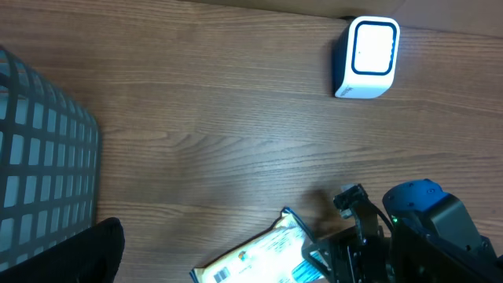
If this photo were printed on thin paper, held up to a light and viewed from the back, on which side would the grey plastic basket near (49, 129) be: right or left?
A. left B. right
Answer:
B.
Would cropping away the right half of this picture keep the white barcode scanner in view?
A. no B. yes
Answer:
A.
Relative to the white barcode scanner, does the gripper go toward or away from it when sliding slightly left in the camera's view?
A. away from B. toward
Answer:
A.
